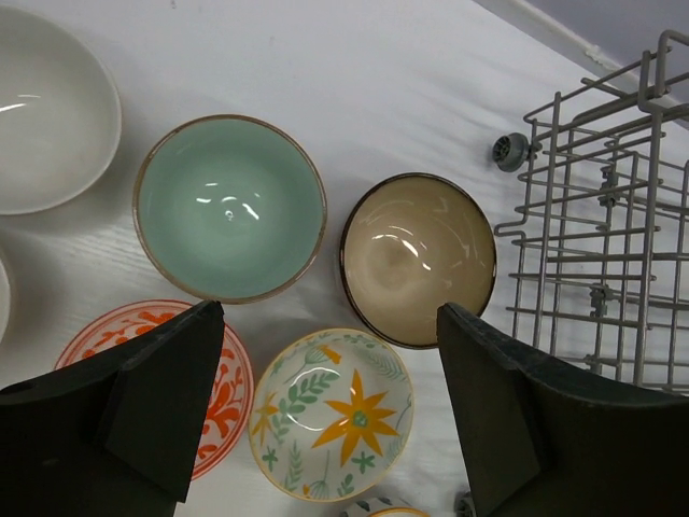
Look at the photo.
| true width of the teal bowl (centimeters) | 11.9 |
